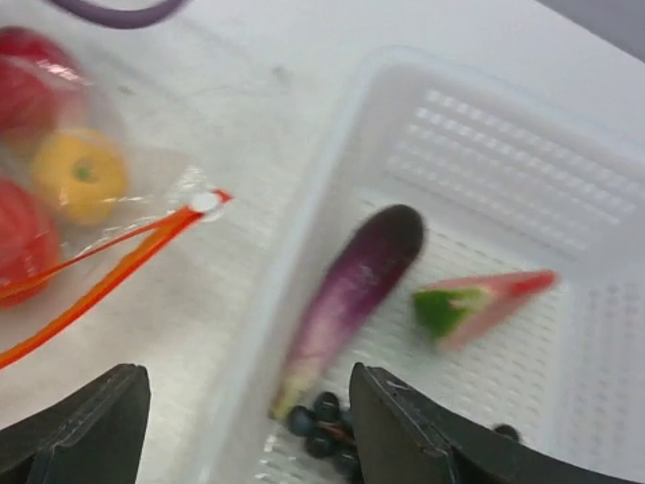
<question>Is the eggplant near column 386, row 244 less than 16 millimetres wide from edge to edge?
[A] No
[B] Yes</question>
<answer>[A] No</answer>
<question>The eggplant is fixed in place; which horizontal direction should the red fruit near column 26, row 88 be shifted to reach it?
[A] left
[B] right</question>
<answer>[B] right</answer>
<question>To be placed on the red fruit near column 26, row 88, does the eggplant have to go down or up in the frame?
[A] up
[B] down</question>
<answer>[A] up</answer>
